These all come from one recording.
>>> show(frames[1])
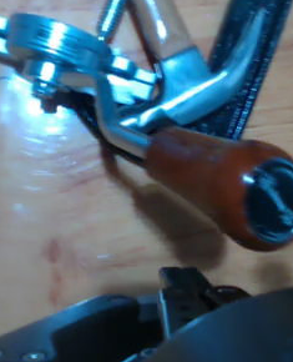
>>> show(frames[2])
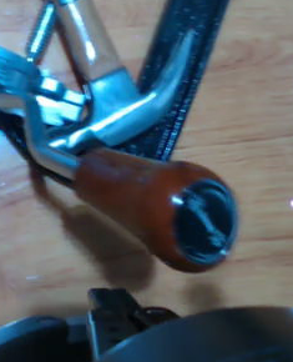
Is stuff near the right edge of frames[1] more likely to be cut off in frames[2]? no
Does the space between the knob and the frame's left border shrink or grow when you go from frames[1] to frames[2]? shrink
